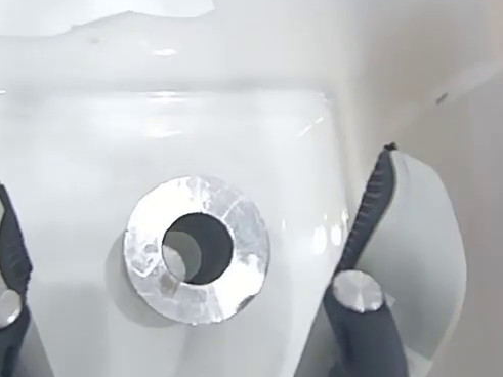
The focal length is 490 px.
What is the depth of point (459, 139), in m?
0.133
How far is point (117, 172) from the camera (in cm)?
17.8
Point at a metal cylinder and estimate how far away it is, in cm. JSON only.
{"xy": [196, 245], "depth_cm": 13.6}
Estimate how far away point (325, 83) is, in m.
0.191
